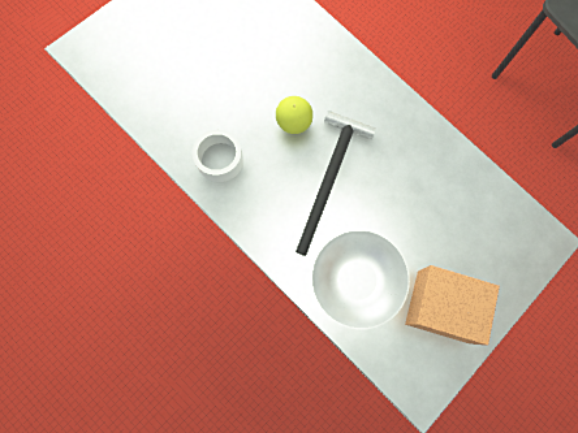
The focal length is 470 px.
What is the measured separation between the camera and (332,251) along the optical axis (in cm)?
93.8

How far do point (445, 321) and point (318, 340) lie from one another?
2.969 feet

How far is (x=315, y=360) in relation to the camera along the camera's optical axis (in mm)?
1665

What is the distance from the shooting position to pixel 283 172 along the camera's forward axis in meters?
0.998

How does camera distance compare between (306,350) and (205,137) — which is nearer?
(205,137)

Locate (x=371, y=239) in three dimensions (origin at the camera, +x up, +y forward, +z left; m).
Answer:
(-0.047, 0.935, -0.166)

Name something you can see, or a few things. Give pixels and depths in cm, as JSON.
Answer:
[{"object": "hammer", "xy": [331, 173], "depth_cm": 96.9}, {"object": "box", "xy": [453, 306], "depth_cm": 83.4}, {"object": "bowl", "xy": [359, 278], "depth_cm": 94.1}]

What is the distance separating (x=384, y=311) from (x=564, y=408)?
117.2 cm

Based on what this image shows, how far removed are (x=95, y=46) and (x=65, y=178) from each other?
888mm

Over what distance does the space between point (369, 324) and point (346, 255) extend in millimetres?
143

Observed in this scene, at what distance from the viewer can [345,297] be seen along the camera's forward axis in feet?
3.061

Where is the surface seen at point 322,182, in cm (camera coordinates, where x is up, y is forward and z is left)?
(7.0, 97.2, -7.0)

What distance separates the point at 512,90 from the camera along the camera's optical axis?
189.7 cm

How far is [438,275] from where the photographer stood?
2.781 ft

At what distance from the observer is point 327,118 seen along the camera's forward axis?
39.38 inches

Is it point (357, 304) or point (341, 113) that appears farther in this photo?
point (341, 113)

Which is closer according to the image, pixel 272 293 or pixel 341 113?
pixel 341 113

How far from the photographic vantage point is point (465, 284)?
0.843m
